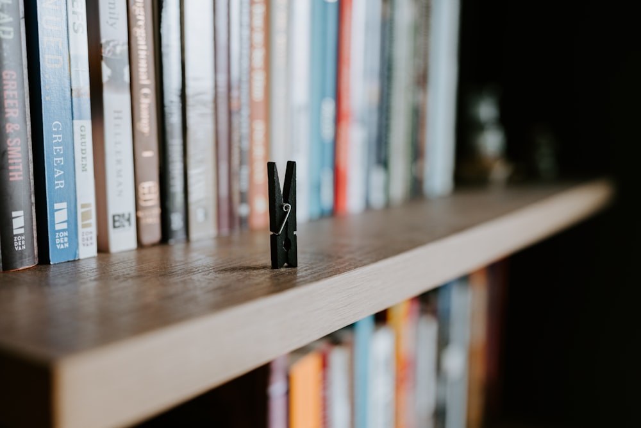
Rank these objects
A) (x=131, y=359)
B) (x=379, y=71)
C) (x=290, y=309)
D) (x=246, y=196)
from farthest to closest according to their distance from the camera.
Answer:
1. (x=379, y=71)
2. (x=246, y=196)
3. (x=290, y=309)
4. (x=131, y=359)

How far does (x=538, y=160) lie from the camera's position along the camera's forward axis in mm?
1064

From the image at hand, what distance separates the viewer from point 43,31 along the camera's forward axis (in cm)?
40

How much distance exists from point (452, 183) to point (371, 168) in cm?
30

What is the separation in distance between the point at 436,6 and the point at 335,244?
0.47 m

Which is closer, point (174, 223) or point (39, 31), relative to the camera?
point (39, 31)

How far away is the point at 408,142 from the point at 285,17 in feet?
0.90

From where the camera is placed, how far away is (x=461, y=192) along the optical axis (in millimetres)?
917

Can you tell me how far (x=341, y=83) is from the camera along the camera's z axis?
2.18ft

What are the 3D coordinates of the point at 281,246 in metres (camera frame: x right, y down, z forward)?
(-0.03, 0.02, 0.41)

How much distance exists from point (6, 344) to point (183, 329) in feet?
0.24

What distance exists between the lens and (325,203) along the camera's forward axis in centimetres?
67

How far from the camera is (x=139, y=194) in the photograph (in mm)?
478

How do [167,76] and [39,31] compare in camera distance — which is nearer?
[39,31]

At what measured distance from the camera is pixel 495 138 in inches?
41.4

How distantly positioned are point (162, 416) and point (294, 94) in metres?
0.36

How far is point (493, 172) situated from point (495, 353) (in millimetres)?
320

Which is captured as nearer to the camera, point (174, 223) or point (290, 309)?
point (290, 309)

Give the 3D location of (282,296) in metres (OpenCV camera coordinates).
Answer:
(-0.02, 0.05, 0.34)

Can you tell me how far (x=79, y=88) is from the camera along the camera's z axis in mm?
428

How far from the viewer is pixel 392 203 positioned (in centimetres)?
77

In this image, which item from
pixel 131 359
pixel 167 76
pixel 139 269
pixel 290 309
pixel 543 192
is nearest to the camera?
pixel 131 359

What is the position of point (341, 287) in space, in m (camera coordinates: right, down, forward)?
(0.01, 0.05, 0.39)
